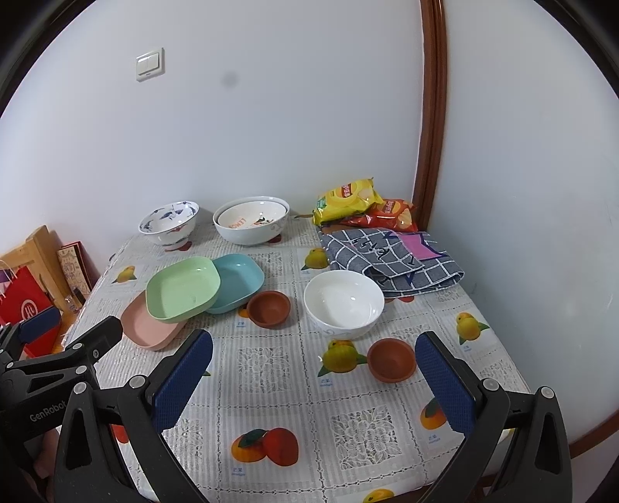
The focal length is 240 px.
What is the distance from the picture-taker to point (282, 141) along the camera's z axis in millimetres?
589

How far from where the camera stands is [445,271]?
425 mm

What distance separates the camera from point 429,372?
9.0cm

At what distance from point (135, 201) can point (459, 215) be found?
98.7 cm

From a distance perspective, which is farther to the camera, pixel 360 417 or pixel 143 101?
pixel 143 101

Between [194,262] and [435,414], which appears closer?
[435,414]

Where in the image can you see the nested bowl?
(252, 220)

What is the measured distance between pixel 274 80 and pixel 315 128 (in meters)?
0.180

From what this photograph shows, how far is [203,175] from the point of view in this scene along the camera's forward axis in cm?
59.8

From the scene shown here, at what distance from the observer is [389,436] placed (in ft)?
0.764

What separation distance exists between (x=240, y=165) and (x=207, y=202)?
0.150m

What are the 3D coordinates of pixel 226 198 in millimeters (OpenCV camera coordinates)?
(-259, -193, 651)

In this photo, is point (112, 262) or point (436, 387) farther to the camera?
point (112, 262)

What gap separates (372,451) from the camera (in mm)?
218

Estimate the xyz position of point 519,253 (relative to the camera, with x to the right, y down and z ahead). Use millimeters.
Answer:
(452, -23, 380)

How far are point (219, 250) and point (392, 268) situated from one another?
0.399 m

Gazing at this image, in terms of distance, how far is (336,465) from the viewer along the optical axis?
8.11 inches

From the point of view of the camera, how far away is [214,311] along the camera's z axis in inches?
14.84
